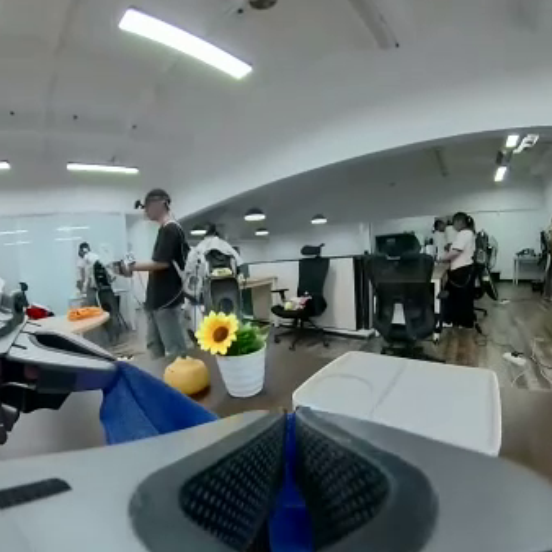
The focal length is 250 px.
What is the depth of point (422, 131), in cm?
203.0
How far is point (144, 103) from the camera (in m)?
2.817
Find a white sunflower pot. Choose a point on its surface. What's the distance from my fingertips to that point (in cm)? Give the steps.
Where the fingertips would meet: at (279, 404), depth ≈ 10.7 cm
White sunflower pot: at (242, 374), depth ≈ 46.6 cm
Forward = object depth − fingertip depth = 46.6 − 10.7 = 35.9 cm
Right of the fingertips ≈ -9.5 cm
Down from the fingertips ≈ 11.6 cm
Straight-line distance = √(forward² + right² + down²) = √(35.9² + (-9.5)² + 11.6²) = 38.9 cm
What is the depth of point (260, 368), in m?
0.490
